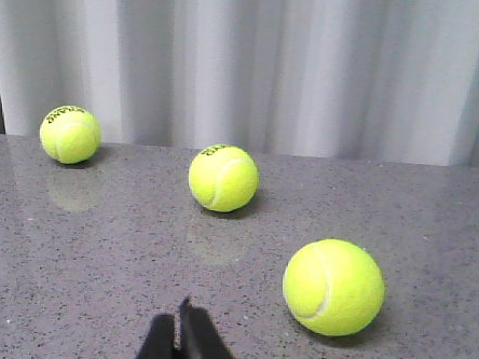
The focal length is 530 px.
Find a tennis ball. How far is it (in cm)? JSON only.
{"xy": [333, 287], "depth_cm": 34.3}
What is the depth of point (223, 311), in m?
0.396
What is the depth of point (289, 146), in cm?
65.9
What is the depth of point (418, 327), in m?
0.381
